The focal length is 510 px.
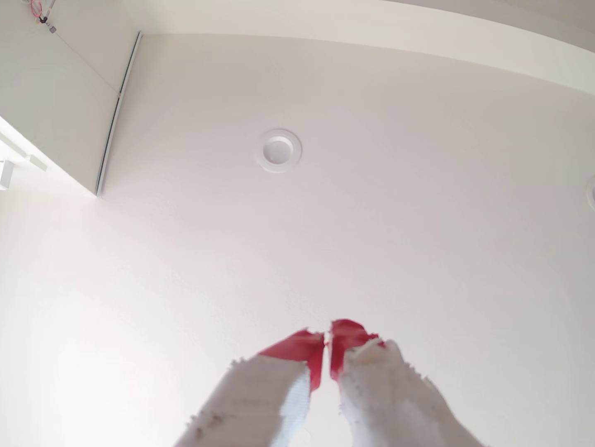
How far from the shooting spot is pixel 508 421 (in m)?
0.32

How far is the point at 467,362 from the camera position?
33.5cm

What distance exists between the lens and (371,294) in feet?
1.14

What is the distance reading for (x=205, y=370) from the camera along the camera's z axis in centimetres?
33.6

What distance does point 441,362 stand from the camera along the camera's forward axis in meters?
0.34

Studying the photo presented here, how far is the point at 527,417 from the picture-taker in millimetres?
324
